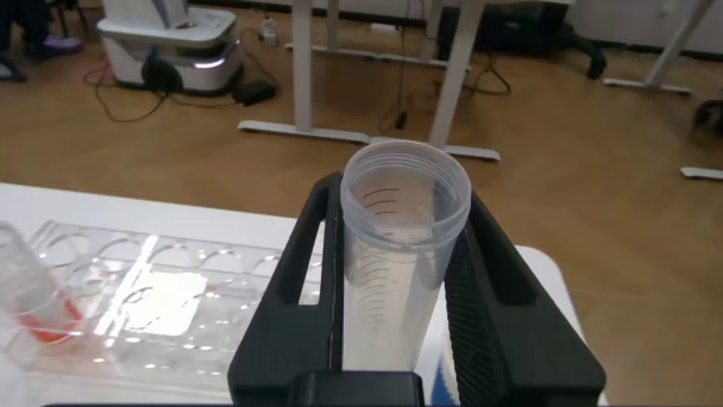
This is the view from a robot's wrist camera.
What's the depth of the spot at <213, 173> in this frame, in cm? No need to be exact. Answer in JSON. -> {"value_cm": 152}
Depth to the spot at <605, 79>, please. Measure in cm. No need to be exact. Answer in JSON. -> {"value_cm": 254}
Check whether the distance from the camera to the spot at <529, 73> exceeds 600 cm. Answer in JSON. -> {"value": false}
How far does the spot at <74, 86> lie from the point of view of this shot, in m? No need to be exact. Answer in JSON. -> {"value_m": 1.91}
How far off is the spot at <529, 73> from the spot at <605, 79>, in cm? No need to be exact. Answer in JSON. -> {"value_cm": 52}
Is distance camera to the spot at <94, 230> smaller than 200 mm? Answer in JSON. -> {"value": false}
